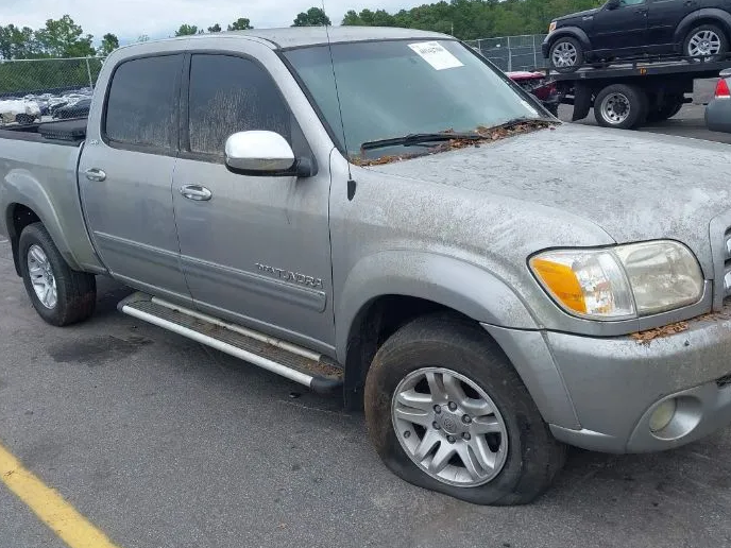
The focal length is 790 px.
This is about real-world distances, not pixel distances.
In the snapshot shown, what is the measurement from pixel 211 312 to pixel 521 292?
6.71ft

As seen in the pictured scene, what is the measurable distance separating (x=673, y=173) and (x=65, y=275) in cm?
395

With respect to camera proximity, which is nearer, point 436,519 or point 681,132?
point 436,519

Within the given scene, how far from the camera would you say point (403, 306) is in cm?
326

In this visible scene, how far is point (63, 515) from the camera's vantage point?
10.7 ft

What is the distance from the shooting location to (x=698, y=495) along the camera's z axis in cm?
308

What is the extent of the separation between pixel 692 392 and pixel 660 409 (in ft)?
0.38

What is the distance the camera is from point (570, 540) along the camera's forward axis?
2.88 meters

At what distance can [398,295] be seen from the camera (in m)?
3.14

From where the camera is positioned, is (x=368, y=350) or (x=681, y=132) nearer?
(x=368, y=350)

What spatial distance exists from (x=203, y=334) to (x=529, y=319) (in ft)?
6.81

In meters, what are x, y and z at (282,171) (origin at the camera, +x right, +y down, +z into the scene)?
(-0.35, -0.43, 3.27)

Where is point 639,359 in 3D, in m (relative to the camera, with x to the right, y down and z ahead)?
(0.87, 0.27, 2.50)

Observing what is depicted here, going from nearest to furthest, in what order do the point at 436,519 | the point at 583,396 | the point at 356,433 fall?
the point at 583,396
the point at 436,519
the point at 356,433

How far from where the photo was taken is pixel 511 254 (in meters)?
2.65

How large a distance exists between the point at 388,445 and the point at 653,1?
41.6 ft

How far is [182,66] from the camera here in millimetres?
4162

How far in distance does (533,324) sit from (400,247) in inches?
24.5

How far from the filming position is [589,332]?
8.34 feet

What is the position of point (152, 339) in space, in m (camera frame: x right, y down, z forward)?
(-1.43, 0.44, 5.28)

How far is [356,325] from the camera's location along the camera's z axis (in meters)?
3.26

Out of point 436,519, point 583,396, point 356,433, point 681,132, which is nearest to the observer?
point 583,396
